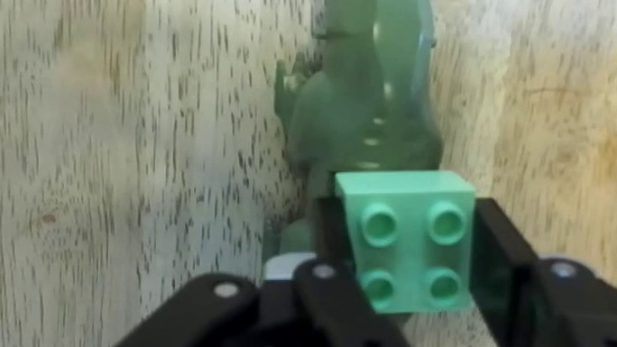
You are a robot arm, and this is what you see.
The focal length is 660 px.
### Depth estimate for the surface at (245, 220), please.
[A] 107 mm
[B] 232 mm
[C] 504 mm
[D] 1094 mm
[B] 232 mm

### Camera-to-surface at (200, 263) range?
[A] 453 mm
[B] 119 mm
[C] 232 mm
[C] 232 mm

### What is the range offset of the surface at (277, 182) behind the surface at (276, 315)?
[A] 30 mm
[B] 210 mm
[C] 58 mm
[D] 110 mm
[D] 110 mm

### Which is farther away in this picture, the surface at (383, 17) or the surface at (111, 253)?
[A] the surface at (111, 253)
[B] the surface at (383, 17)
[A] the surface at (111, 253)

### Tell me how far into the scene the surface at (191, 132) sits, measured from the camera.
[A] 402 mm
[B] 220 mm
[B] 220 mm

